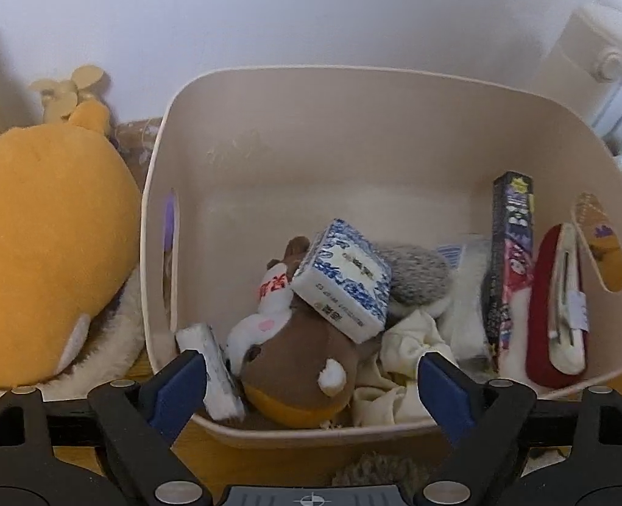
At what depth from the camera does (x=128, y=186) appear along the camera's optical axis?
0.773 feet

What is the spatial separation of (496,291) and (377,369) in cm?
10.7

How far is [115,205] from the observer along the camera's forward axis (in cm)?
22.5

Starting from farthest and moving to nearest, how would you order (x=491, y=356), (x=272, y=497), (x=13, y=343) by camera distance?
(x=491, y=356) → (x=13, y=343) → (x=272, y=497)

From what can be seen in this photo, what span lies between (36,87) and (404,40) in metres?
0.321

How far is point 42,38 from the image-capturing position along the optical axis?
0.277 metres

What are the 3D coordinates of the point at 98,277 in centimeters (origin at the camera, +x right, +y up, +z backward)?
(-11.3, -1.2, -22.3)

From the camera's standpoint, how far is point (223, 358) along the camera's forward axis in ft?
0.763

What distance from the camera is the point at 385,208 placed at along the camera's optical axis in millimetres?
353

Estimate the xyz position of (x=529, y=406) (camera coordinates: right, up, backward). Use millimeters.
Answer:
(47, -33, -86)

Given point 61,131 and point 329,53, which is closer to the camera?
point 61,131

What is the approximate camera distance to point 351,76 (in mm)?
264

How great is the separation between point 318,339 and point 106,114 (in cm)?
17.8

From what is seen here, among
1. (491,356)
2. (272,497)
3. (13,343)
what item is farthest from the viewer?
(491,356)

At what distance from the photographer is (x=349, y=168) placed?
1.091 ft

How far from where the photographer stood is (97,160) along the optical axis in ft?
0.723

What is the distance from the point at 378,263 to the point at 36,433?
0.214m

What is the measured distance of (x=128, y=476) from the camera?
6.6cm

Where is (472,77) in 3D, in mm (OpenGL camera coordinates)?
(163, 179, -416)

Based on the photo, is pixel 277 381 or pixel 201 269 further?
pixel 201 269

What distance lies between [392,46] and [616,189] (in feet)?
0.744

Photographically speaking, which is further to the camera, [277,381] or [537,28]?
[537,28]

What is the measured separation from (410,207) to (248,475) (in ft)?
0.767
